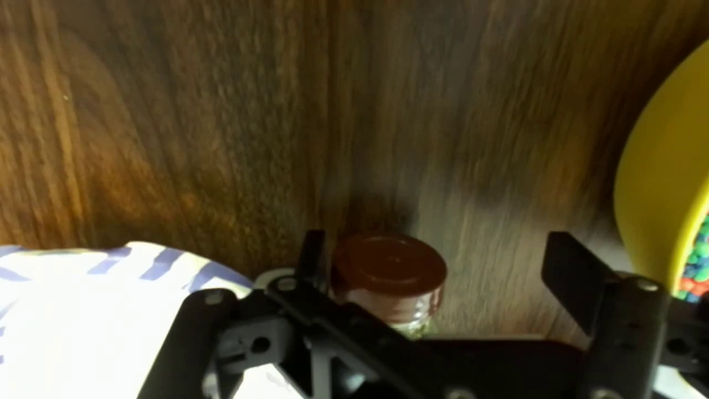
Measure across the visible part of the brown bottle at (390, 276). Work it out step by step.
True size ≈ 4.4 cm
Opposite edges: (336, 246), (440, 303)
Size in the image = sqrt((440 - 336)^2 + (303 - 246)^2) = 119 px
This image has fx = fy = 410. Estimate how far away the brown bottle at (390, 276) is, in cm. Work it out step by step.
Distance = focal length * true size / size in the image = 410 * 4.4 / 119 = 15.2 cm
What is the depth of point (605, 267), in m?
0.13
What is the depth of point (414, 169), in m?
0.17
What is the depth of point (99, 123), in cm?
14.1
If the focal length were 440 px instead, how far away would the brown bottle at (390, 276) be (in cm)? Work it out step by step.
Distance = focal length * true size / size in the image = 440 * 4.4 / 119 = 16.3 cm
